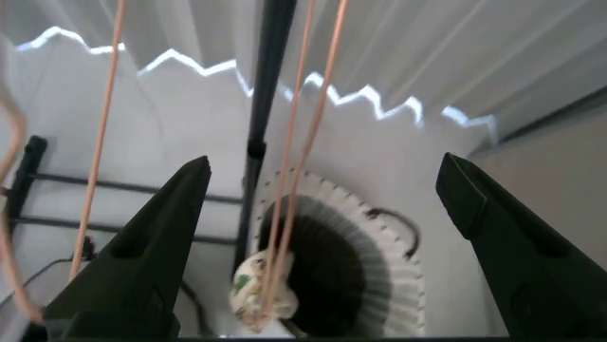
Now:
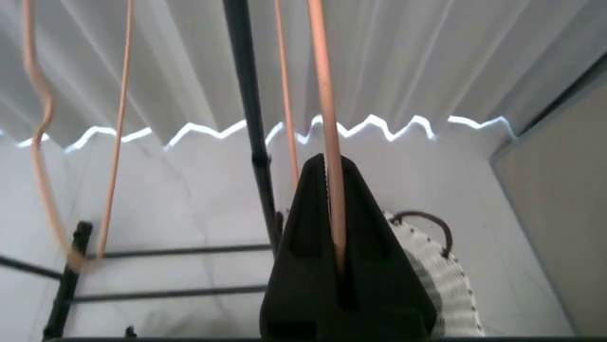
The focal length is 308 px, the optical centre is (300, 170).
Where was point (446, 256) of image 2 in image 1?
[409, 256]
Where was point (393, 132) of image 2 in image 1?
[384, 110]
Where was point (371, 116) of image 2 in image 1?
[366, 88]
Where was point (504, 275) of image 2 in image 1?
[447, 268]
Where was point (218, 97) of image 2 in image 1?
[210, 30]
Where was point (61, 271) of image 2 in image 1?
[9, 186]
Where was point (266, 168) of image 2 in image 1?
[261, 160]
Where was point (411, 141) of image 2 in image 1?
[397, 122]
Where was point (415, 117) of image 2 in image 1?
[410, 99]
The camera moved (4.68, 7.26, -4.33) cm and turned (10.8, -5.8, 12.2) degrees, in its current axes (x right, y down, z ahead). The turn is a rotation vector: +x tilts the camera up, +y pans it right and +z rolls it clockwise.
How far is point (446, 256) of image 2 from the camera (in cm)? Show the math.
In image 1: (409, 256)
Lens distortion: small
With the camera's turn undone = (409, 256) rotated by (-10.8, 5.8, -12.2) degrees = (479, 296)
Disparity in y = 296 - 256 = 40 px
Pixels from centre = 296 - 170 = 126 px
Depth = (focal length · move down - pixels from centre · move ahead) / disparity = (308 · 7.26 - 126 · (-4.33)) / 40 = (2236.08 - (-545.58)) / 40 = 2781.66 / 40 = 69.5 cm
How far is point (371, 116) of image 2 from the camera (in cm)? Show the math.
In image 1: (366, 88)
Lens distortion: small
With the camera's turn undone = (366, 88) rotated by (-10.8, 5.8, -12.2) degrees = (384, 131)
Disparity in y = 131 - 116 = 15 px
Pixels from centre = 131 - 170 = -39 px
Depth = (focal length · move down - pixels from centre · move ahead) / disparity = (308 · 7.26 - (-39) · (-4.33)) / 15 = (2236.08 - 168.87) / 15 = 2067.21 / 15 = 137.8 cm
